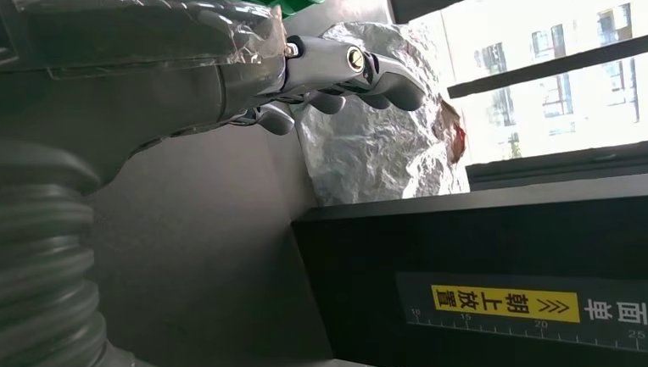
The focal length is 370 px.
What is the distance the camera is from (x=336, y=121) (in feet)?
1.337

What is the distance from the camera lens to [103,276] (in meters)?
0.206

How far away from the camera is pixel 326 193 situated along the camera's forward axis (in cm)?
39.1

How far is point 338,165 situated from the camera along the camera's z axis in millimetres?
394

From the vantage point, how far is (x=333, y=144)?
15.71 inches

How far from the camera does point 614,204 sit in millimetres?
203
